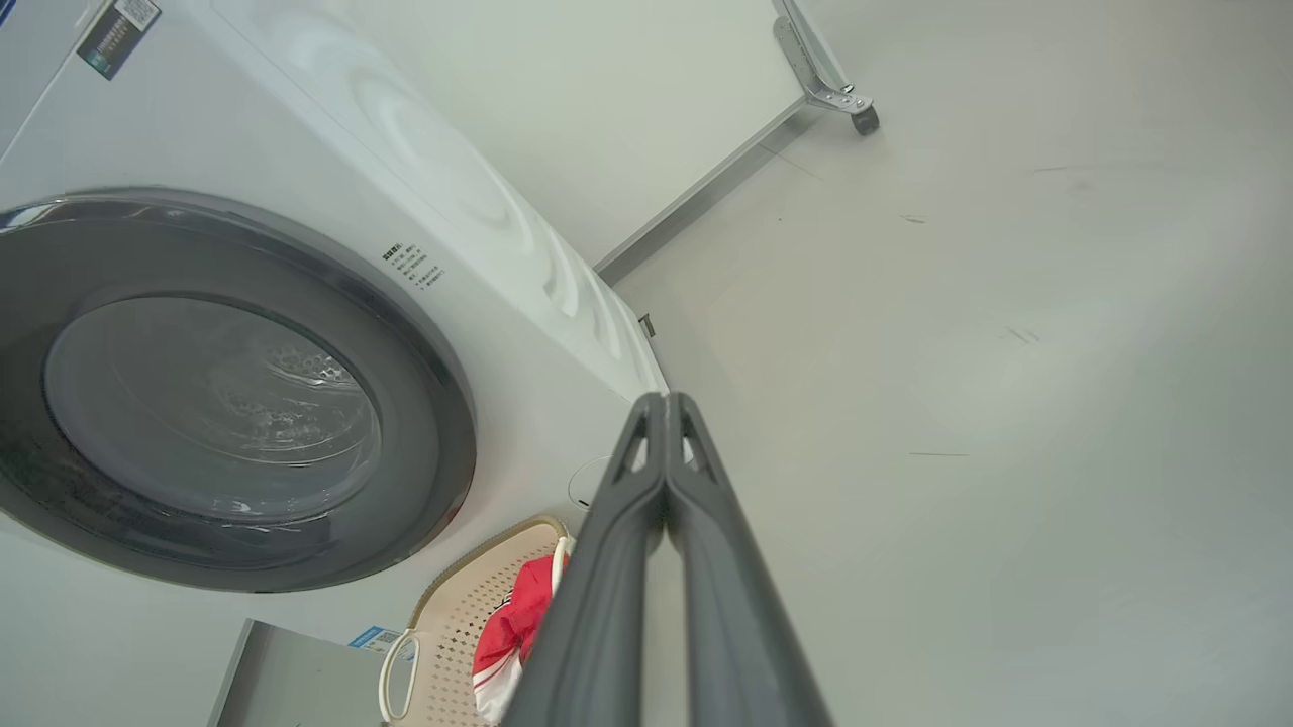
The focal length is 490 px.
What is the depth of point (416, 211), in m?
0.44
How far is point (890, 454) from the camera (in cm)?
56.1
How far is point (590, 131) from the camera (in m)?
0.98
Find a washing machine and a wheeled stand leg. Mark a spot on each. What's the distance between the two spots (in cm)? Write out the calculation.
Washing machine: at (329, 367), depth ≈ 51.9 cm
Wheeled stand leg: at (836, 99), depth ≈ 99.2 cm
Offset in the image plane ≈ 93.1 cm
Depth offset = 99.2 - 51.9 = 47.3 cm
Distance = sqrt(offset in the image plane^2 + depth offset^2) = sqrt(93.1^2 + 47.3^2) = 104.4 cm
